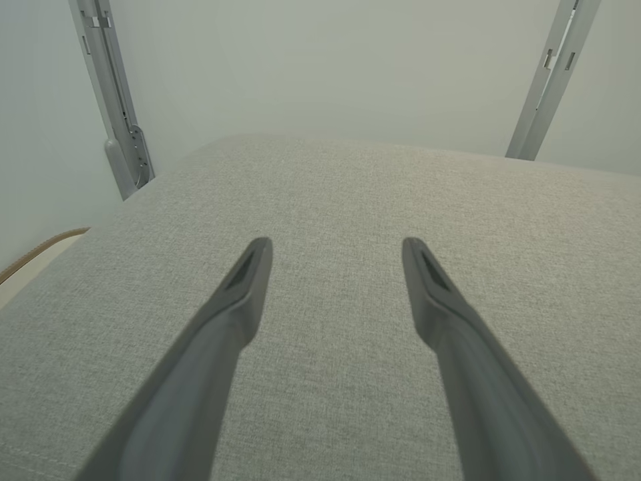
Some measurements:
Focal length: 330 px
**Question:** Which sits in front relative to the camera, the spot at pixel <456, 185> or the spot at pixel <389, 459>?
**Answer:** The spot at pixel <389, 459> is closest.

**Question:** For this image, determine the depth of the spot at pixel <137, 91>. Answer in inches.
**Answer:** Close to 32.4 inches.

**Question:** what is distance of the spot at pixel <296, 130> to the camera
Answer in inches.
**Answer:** The spot at pixel <296, 130> sits about 32.4 inches away.

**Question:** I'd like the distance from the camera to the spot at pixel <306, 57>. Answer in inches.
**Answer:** Roughly 28.3 inches.

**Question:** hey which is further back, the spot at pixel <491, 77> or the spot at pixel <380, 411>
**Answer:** The spot at pixel <491, 77> is farther.

